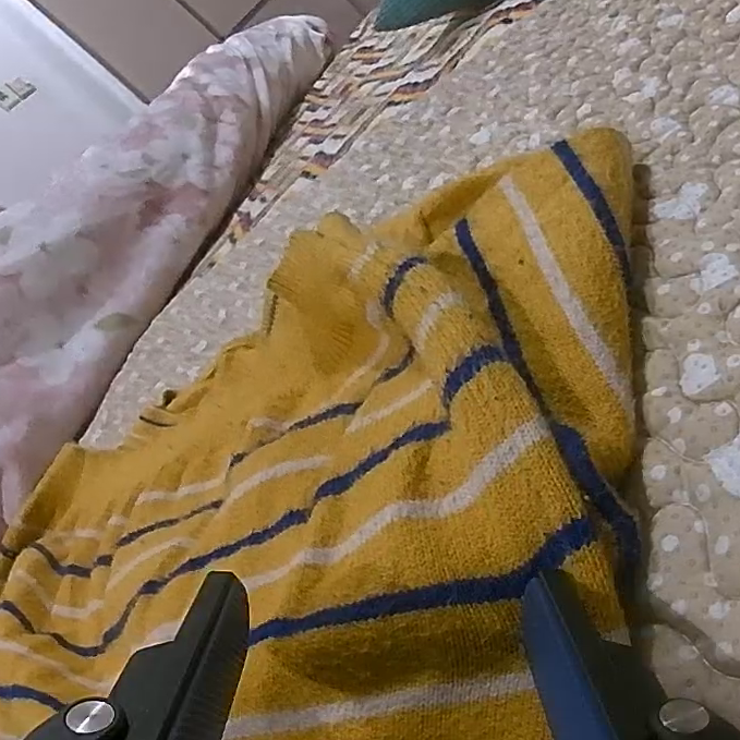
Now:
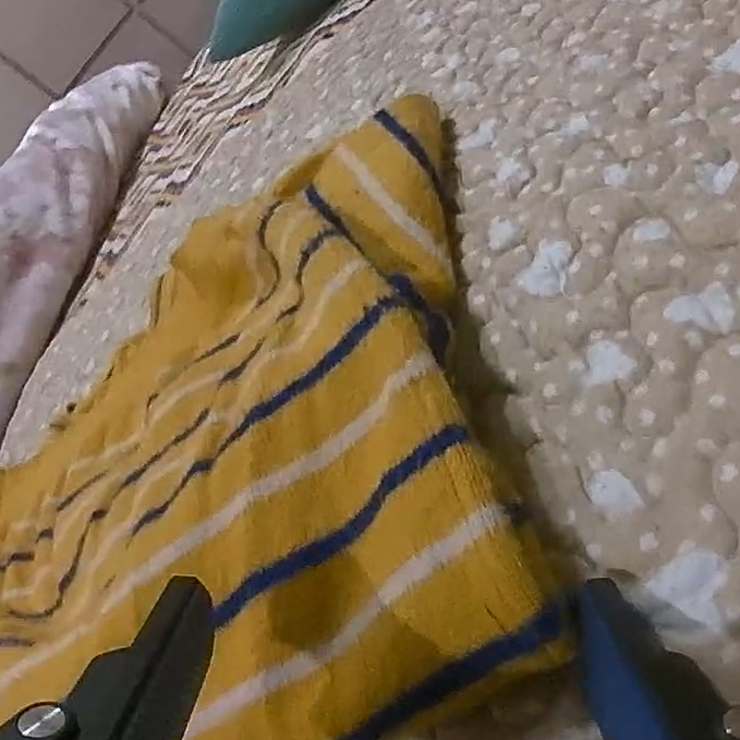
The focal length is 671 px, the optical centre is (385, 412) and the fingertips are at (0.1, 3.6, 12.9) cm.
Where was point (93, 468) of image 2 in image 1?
[162, 505]
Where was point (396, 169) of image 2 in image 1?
[575, 238]
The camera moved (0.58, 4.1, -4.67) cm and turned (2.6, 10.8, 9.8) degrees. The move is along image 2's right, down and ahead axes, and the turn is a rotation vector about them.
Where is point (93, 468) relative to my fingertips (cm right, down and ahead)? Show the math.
Same point in image 1: (162, 505)
Lens distortion: noticeable, but triangulation still works here
With the camera's turn undone = (162, 505) rotated by (-2.6, -10.8, -9.8) degrees = (33, 597)
Shift in y = 597 - 468 = 129 px
Pixels from centre = 597 - 412 = 185 px
Depth = (focal length * move down - pixels from centre * move ahead) / shift = (671 * 4.1 - 185 * (-4.67)) / 129 = (2751.1 - (-863.95)) / 129 = 3615.05 / 129 = 28.0 cm
Right of the camera ~ -13.1 cm
Down from the camera ~ 2.5 cm
From the fingertips = (right, down, depth) - fingertips = (-13.1, 2.5, 28.0) - (0.1, 3.6, 12.9) = (-13.2, -1.1, 15.1) cm
Between the fingers? no
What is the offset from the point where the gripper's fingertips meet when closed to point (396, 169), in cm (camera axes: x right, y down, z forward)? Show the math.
Same point in image 1: (575, 238)
Lens distortion: small
With the camera's turn undone = (575, 238) rotated by (-2.6, -10.8, -9.8) degrees = (415, 257)
Shift in y = 257 - 169 = 88 px
Pixels from centre = 257 - 412 = -155 px
Depth = (focal length * move down - pixels from centre * move ahead) / shift = (671 * 4.1 - (-155) * (-4.67)) / 88 = (2751.1 - 723.85) / 88 = 2027.25 / 88 = 23.0 cm
Right of the camera ~ 0.4 cm
Down from the camera ~ -8.8 cm
From the fingertips = (right, down, depth) - fingertips = (0.4, -8.8, 23.0) - (0.1, 3.6, 12.9) = (0.3, -12.4, 10.1) cm
Between the fingers? no
